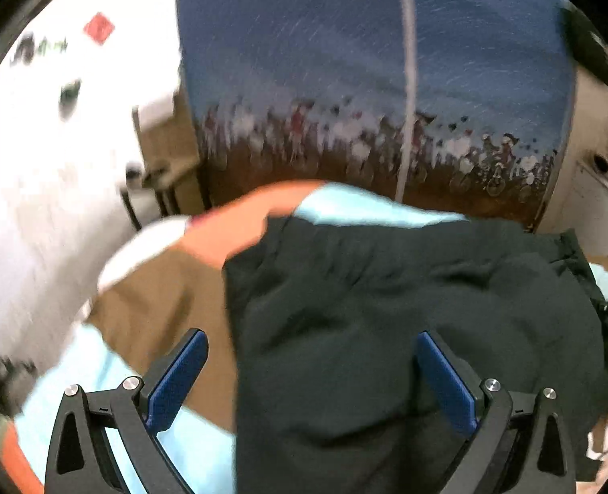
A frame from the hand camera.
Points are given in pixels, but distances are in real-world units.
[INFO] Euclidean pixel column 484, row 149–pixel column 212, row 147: 101.1 cm.
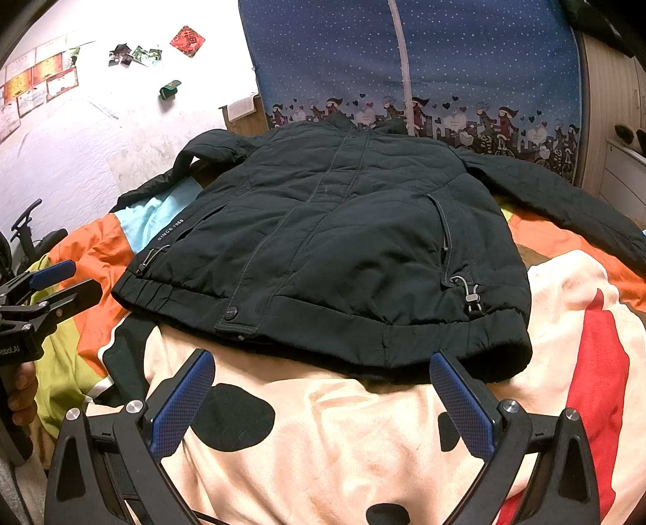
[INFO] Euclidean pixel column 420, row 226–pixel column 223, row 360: 23.2 cm.
